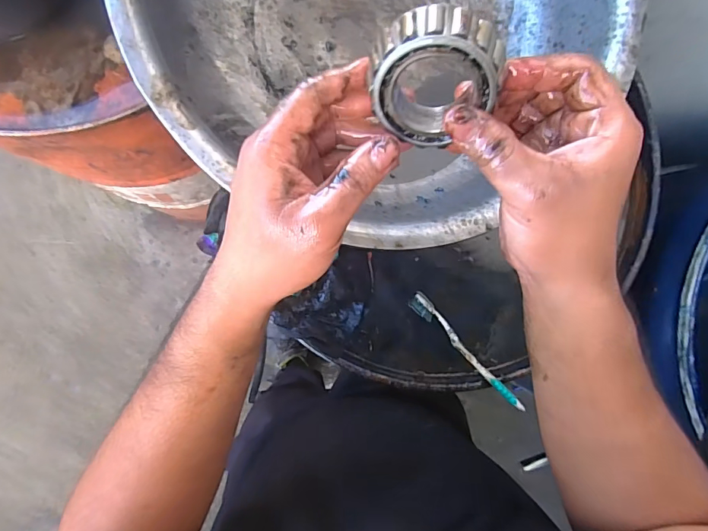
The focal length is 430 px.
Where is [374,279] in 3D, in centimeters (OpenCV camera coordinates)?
(2.5, 1.7, 53.5)

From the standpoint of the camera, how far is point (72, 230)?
1.314 meters

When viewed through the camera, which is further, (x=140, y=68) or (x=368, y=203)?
(x=368, y=203)

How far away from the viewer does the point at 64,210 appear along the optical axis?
4.262 ft

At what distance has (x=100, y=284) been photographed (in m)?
1.360

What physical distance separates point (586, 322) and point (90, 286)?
1.476 m

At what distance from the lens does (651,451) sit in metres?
0.282

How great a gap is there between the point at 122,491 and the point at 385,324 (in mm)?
334

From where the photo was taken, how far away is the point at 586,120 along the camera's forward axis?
0.732ft

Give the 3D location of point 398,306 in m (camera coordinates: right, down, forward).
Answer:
(0.055, 0.052, 0.540)

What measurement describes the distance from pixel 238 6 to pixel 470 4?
292mm

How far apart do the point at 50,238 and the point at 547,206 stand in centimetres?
148.9

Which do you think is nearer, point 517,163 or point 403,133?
point 517,163

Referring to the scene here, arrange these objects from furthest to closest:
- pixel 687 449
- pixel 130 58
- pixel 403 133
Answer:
pixel 130 58 > pixel 687 449 > pixel 403 133

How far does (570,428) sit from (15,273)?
153.6 cm

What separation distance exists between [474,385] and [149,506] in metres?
0.370

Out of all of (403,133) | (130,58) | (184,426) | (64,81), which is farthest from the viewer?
(64,81)

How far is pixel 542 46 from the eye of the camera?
0.526 metres

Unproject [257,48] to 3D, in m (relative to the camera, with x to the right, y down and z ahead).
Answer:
(-0.116, -0.260, 0.507)

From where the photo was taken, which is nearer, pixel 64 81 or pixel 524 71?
pixel 524 71

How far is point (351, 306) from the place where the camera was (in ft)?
1.707

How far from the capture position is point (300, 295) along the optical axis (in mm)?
504

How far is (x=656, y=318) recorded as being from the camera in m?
0.593
